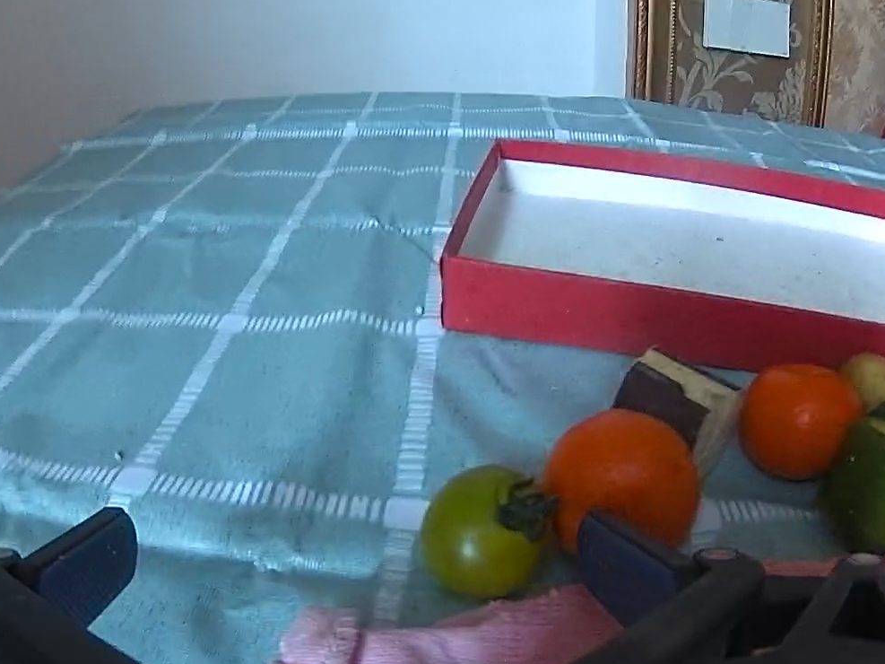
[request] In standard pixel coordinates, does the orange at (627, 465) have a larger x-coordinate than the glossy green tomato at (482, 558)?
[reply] yes
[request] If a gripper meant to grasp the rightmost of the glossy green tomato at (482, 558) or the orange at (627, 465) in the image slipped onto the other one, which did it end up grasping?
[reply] the glossy green tomato
